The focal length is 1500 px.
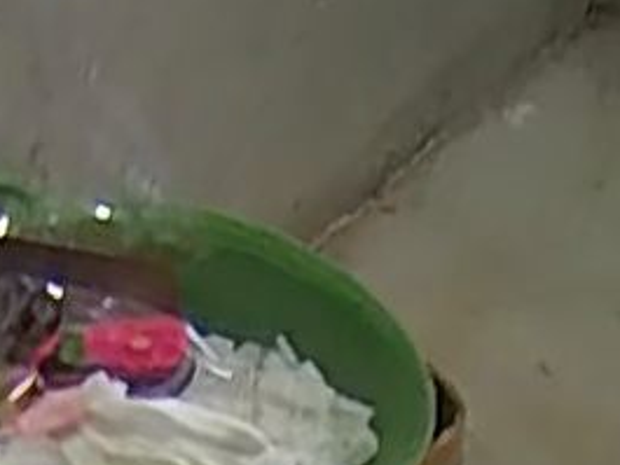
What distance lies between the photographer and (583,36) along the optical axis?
197.3cm

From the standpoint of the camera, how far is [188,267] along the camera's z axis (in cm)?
114.7

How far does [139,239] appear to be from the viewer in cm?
115.0

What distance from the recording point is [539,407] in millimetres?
1472

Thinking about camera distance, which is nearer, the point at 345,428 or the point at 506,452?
the point at 345,428

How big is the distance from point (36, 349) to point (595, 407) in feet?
2.15

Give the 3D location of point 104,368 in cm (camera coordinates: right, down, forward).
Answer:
(-13.9, 9.2, 100.8)

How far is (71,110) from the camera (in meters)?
1.15

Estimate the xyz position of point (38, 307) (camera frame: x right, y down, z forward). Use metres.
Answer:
(-0.188, 0.052, 1.035)

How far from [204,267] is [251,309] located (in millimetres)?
48

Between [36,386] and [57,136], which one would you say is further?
[57,136]

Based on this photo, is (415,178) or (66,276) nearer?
(66,276)

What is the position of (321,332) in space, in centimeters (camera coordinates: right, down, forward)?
(0.9, 7.4, 110.3)

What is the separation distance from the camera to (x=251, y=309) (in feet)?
3.73

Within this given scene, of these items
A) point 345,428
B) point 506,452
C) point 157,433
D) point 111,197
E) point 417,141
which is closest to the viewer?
point 157,433

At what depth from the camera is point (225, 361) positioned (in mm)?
1103

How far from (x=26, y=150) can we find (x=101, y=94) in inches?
3.23

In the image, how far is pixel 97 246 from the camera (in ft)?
3.79

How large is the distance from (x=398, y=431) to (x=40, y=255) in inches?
11.23

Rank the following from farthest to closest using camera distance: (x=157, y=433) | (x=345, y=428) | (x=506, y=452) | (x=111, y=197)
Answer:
(x=506, y=452) → (x=111, y=197) → (x=345, y=428) → (x=157, y=433)

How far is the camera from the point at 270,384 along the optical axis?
1.08 metres

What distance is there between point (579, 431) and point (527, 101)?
603mm

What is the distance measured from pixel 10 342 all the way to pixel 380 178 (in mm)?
754
